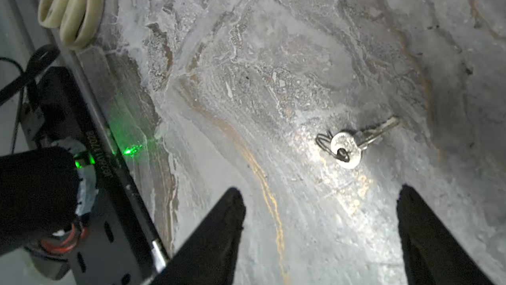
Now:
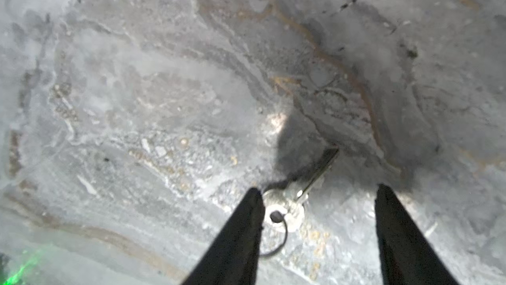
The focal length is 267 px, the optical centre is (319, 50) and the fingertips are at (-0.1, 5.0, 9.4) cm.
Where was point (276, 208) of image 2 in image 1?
[343, 146]
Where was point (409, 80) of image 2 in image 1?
[462, 88]
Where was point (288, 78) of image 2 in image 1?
[379, 62]
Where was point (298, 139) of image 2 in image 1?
[373, 104]
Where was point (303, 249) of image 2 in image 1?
[351, 186]
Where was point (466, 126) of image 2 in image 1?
[497, 135]
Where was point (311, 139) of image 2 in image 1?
[382, 107]
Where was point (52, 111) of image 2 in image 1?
[229, 39]
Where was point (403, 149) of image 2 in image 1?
[446, 136]
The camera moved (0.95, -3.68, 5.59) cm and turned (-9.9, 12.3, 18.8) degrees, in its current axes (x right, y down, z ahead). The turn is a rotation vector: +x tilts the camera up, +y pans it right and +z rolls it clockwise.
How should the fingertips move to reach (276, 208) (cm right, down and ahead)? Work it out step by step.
In image 1: (343, 146)
Lens distortion: small
Corrected for the turn = (343, 146) rotated by (9.9, -12.3, -18.8) degrees = (308, 94)
Parallax in y = 94 - 208 = -114 px
Pixels from centre = 94 - 50 = 44 px
Depth = (focal length * move down - pixels from centre * move ahead) / parallax = (267 * (-3.68) - 44 * 5.59) / (-114) = (-982.56 - 245.96) / (-114) = -1228.52 / (-114) = 10.8 cm
Right of the camera ~ -1.7 cm
Down from the camera ~ 6.0 cm
Offset = (right, down, depth) - fingertips = (-1.7, 6.0, 10.8) - (-0.1, 5.0, 9.4) = (-1.6, 1.0, 1.4) cm
Between the fingers? maybe
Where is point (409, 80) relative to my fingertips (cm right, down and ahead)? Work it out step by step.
In image 1: (462, 88)
Lens distortion: small
Corrected for the turn = (462, 88) rotated by (9.9, -12.3, -18.8) degrees = (393, 6)
Parallax in y = 6 - 80 = -74 px
Pixels from centre = 6 - 50 = -44 px
Depth = (focal length * move down - pixels from centre * move ahead) / parallax = (267 * (-3.68) - (-44) * 5.59) / (-74) = (-982.56 - (-245.96)) / (-74) = -736.6 / (-74) = 10.0 cm
Right of the camera = (x - centre x) * depth / focal length = (409 - 319) * 10.0 / 267 = 3.4 cm
Down from the camera = (y - centre y) * depth / focal length = (80 - 50) * 10.0 / 267 = 1.1 cm
Offset = (right, down, depth) - fingertips = (3.4, 1.1, 10.0) - (-0.1, 5.0, 9.4) = (3.5, -3.9, 0.6) cm
Between the fingers? no
